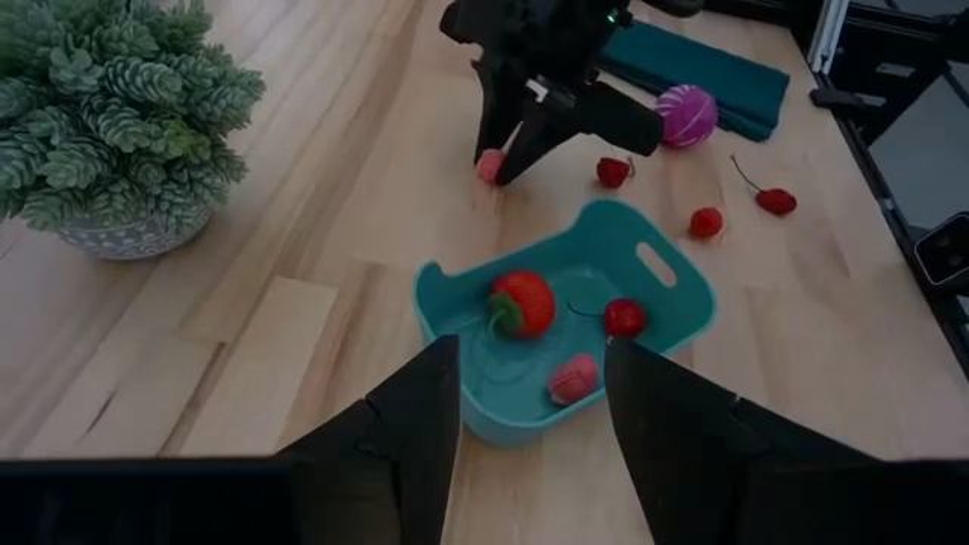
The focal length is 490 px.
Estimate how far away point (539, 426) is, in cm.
21.7
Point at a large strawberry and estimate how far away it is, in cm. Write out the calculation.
Pixel: (523, 297)
Endpoints: (522, 271), (522, 338)
Apparent span = 338 - 271 = 67 px
Real span ≈ 3.9 cm
Depth = focal length * real span / apparent span = 490 * 3.9 / 67 = 28.5 cm
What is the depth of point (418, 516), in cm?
7.0
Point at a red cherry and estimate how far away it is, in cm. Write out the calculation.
Pixel: (624, 318)
Endpoints: (603, 318), (645, 318)
Apparent span = 645 - 603 = 42 px
Real span ≈ 2.6 cm
Depth = focal length * real span / apparent span = 490 * 2.6 / 42 = 30.3 cm
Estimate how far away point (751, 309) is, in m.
0.35
